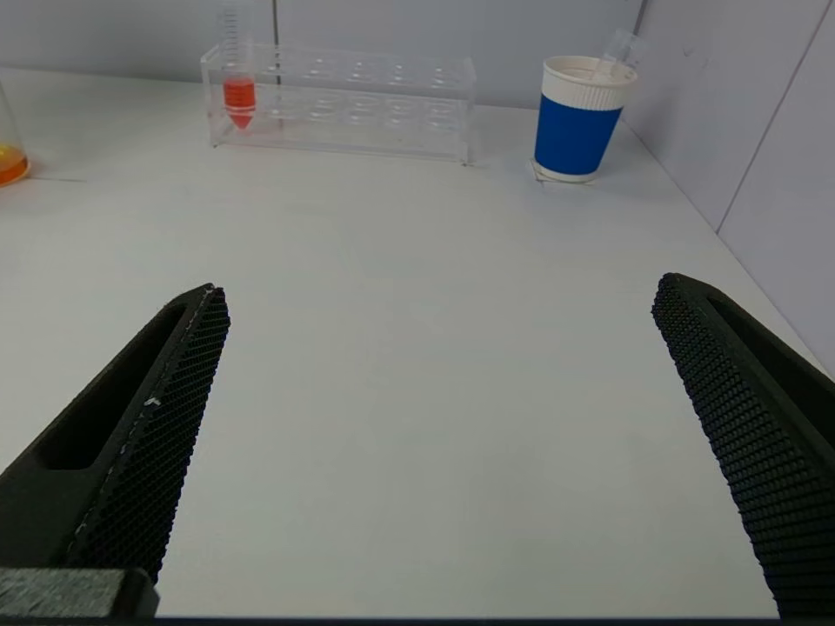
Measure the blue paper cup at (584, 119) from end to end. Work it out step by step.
Actual span ≈ 10.9 cm
Edges: (578, 182), (591, 57)
Span in pixels = √((591 - 578)² + (182 - 57)²) = 126 px
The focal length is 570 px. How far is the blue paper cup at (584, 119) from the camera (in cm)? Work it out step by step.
Distance from the camera = focal length × actual span / span in pixels = 570 × 10.9 / 126 = 49.3 cm
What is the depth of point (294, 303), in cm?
34.5
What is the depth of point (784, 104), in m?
0.385
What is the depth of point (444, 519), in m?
0.238
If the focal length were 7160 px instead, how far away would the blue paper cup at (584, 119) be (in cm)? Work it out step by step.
Distance from the camera = focal length × actual span / span in pixels = 7160 × 10.9 / 126 = 619.4 cm
